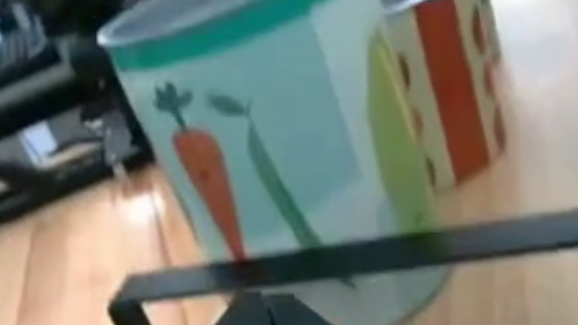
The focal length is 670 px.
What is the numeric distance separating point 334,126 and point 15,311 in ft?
1.589

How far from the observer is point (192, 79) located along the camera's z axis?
5.40 inches

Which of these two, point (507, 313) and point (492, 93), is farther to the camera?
point (492, 93)

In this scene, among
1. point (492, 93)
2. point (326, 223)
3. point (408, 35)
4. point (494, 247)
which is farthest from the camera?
point (492, 93)

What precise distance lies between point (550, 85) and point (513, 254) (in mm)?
144

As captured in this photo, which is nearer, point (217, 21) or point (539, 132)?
point (217, 21)

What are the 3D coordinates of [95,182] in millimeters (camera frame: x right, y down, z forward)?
(-224, 22, 751)

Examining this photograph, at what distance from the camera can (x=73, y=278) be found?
0.563 m

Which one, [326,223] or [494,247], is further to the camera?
[326,223]

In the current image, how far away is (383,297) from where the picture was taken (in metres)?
0.162

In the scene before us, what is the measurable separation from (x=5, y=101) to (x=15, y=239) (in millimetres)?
441

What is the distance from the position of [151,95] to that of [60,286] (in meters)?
0.459

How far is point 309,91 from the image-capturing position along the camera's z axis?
5.55 inches

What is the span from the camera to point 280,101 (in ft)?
0.459

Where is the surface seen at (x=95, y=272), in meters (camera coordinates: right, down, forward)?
(-0.167, 0.095, 0.557)

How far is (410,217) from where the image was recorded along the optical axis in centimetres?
16.2

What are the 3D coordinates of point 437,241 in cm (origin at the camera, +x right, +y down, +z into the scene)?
(2.9, 1.6, 13.5)

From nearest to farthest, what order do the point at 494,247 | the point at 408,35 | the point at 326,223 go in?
the point at 494,247 < the point at 326,223 < the point at 408,35

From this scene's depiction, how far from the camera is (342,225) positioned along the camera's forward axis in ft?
0.502

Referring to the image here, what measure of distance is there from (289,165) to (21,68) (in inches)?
43.92

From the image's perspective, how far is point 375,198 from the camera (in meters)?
0.155

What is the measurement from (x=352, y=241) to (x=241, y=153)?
31 mm

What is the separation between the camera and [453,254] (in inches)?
5.13
